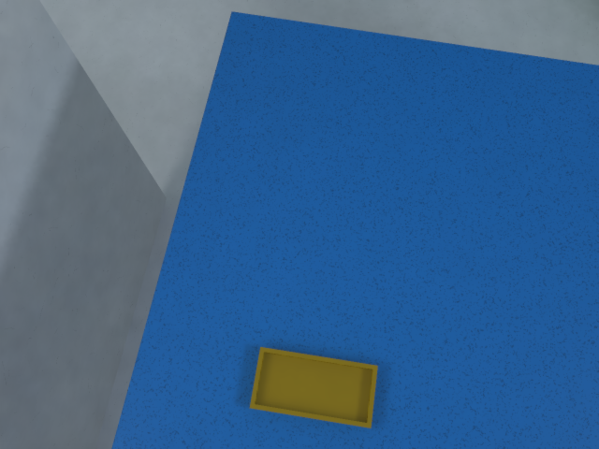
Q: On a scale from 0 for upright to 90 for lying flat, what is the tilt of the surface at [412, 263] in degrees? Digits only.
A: 90
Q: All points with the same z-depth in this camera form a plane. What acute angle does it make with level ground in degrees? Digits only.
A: 19
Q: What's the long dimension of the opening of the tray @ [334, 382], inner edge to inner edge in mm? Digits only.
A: 125
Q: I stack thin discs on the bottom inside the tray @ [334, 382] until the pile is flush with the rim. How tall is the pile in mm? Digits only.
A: 8
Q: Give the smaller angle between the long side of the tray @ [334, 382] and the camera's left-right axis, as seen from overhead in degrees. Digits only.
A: 9
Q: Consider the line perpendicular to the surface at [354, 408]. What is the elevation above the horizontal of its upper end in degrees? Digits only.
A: 90
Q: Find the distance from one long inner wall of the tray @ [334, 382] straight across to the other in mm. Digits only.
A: 57
